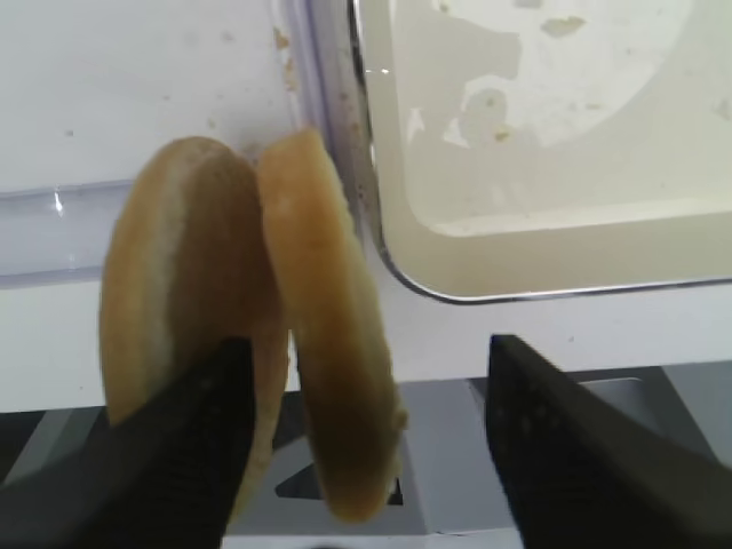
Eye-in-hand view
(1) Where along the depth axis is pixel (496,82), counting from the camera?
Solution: around 16.5 centimeters
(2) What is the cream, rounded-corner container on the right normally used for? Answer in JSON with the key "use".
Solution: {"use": "holding or carrying items such as food"}
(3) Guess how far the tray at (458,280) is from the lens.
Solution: around 18.1 centimeters
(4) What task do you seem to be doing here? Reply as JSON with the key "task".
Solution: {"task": "handling pieces of bread with the gripper"}
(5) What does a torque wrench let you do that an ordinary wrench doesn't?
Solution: A torque wrench lets you tighten a bolt or nut to a specific, measured amount of torque.
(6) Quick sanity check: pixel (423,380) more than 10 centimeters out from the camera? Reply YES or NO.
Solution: YES
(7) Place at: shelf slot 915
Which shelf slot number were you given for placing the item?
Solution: I was given shelf slot 915.
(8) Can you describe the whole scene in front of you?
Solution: I'm looking down at two golden-brown pieces of what looks like bread, near the dark, blurry tips of my gripper. To the right is a shallow cream container with rounded corners and some crumbs or stains in it. On the left is a white area with clear plastic edging and more scattered crumbs, and there are grey surfaces along the bottom.
